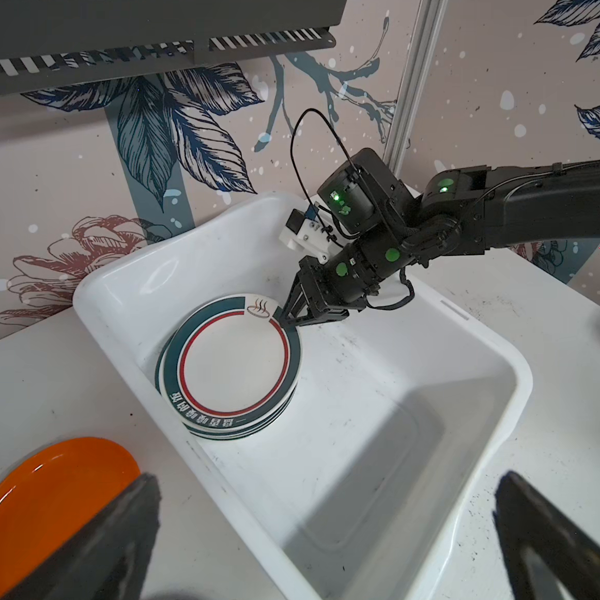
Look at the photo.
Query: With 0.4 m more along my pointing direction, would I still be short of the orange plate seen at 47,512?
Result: nope
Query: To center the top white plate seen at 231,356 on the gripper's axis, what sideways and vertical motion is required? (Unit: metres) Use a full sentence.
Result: To center the top white plate seen at 231,356 on the tool axis, the gripper moves 0.125 m to the left and 0.207 m down.
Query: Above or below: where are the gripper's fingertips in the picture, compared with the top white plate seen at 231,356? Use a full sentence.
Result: The gripper's fingertips appear below the top white plate seen at 231,356 in the picture.
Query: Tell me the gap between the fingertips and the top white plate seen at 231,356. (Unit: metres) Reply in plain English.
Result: Straight-line range from the fingertips to the top white plate seen at 231,356: 0.412 m.
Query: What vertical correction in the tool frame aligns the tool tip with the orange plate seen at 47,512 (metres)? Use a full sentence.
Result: In the end effector's frame, the orange plate seen at 47,512's up/down displacement from the approach line is 0.263 m down.
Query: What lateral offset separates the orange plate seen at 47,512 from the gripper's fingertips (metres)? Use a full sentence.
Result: The TCP must translate sideways to align with the orange plate seen at 47,512, by 0.282 m to the left.
